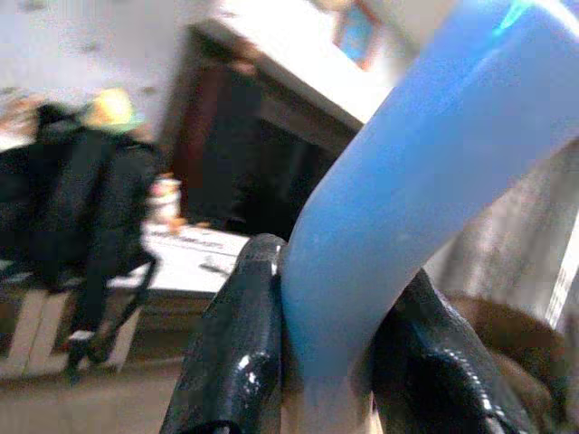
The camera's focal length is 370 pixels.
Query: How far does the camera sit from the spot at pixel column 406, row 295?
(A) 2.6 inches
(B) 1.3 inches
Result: A
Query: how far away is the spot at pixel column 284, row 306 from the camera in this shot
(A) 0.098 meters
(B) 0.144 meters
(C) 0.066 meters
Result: C
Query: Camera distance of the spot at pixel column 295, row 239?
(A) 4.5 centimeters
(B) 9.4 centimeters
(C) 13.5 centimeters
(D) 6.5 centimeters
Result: D
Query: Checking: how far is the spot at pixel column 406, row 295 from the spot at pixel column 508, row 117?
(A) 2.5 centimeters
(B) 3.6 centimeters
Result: B
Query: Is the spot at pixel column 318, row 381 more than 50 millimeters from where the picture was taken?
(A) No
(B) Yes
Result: B
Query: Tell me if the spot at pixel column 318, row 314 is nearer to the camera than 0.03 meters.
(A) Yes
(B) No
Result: B
